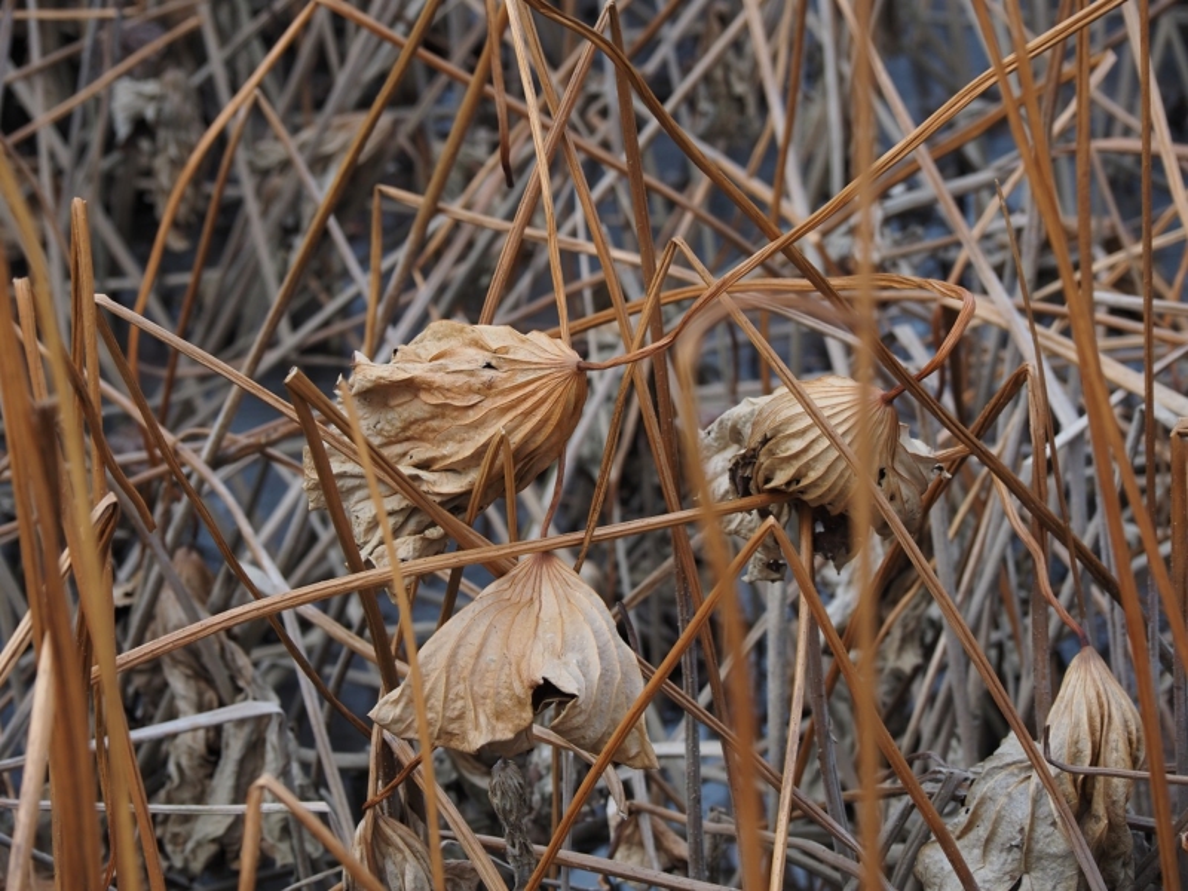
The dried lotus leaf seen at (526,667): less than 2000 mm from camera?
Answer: yes
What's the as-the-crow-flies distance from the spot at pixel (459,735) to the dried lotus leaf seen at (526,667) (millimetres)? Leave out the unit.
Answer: 60
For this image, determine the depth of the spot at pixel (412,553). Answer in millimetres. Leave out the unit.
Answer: 1135
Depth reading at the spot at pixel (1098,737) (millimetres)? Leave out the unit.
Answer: 1247
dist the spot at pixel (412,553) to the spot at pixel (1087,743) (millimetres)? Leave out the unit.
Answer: 506
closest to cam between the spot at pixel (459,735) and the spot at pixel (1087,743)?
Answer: spot at pixel (459,735)
